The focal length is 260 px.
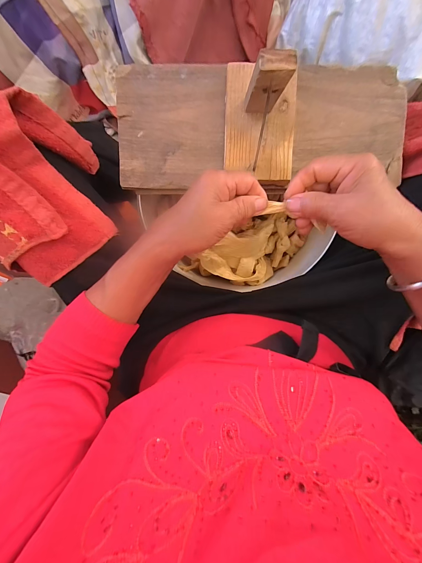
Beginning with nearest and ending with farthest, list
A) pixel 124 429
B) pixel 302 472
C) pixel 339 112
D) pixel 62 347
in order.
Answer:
pixel 302 472, pixel 124 429, pixel 62 347, pixel 339 112

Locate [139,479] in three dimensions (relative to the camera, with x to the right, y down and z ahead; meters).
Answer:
(-0.047, 0.131, 0.170)

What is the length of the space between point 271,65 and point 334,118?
0.166 meters

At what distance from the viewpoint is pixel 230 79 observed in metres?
0.325

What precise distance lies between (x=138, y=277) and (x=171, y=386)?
0.354 ft

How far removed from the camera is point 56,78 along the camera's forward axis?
1.690 ft

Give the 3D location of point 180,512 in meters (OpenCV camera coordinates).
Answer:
(-0.019, 0.139, 0.155)

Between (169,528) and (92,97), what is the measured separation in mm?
667

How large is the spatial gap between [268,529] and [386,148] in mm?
438

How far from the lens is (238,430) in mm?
208

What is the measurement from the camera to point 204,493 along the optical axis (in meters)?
0.169

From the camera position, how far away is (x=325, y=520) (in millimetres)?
149

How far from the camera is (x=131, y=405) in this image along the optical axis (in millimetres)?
235

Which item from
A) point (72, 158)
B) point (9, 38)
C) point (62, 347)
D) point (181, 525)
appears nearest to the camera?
point (181, 525)

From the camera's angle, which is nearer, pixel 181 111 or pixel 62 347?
pixel 62 347

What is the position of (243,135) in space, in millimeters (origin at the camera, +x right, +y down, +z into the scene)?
(42, -189, 332)

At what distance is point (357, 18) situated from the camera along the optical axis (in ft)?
1.413

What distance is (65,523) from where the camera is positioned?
0.145 m

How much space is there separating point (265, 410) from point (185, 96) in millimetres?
388

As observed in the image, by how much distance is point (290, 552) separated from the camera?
13.6 cm

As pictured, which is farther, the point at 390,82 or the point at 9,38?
the point at 9,38

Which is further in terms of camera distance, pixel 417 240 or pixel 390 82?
pixel 390 82

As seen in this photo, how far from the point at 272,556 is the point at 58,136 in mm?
398
